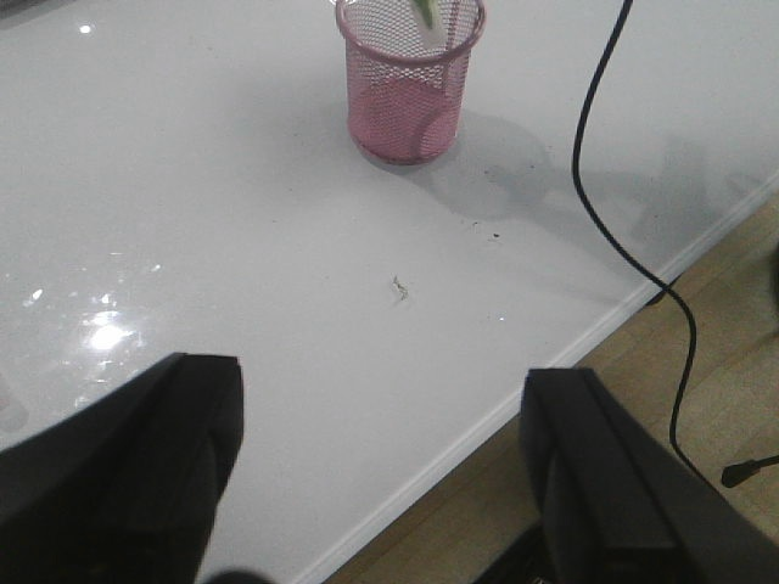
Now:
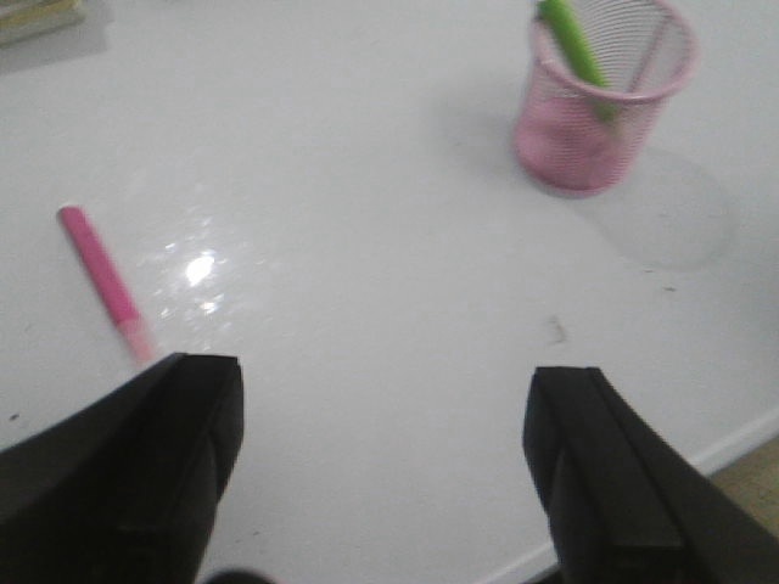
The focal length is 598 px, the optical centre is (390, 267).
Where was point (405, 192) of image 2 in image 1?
[250, 184]
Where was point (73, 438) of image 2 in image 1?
on the gripper
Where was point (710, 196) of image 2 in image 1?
[526, 153]
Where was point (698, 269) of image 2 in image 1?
[520, 217]
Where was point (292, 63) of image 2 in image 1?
[127, 77]
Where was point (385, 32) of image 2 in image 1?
[218, 39]
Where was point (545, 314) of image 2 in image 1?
[390, 275]
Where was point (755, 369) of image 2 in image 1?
[576, 295]
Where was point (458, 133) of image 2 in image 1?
[296, 124]
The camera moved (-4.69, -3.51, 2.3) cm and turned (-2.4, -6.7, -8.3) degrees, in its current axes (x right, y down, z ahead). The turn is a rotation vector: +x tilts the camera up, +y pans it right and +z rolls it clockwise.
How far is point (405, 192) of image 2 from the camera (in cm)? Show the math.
Same point in image 1: (250, 184)
Lens distortion: small
Without the rotation = (250, 184) rotated by (2.4, 6.7, 8.3) degrees = (336, 146)
Disparity in x = 336 - 405 = -69 px
Pixels from centre = 336 - 390 = -54 px
Depth = (focal length * move right - pixels from centre * move ahead) / disparity = (598 * (-4.69) - (-54) * 2.3) / (-69) = (-2804.62 - (-124.2)) / (-69) = -2680.42 / (-69) = 38.8 cm
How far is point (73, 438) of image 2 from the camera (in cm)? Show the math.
Same point in image 1: it moves with the camera, so can't triangulate
Depth ≈ 8.4 cm
